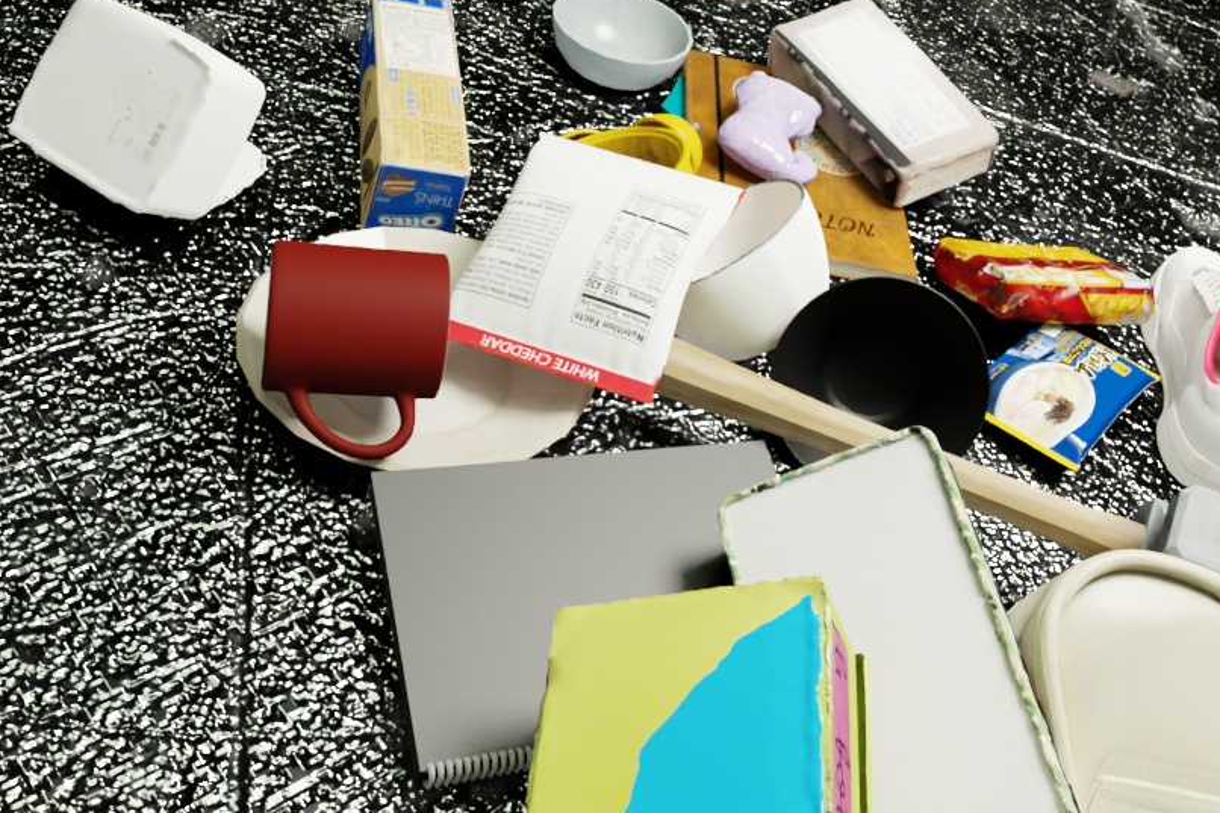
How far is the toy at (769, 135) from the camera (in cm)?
99.0
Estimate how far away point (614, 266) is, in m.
0.742
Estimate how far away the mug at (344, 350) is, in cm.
67.7
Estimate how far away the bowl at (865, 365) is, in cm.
80.4
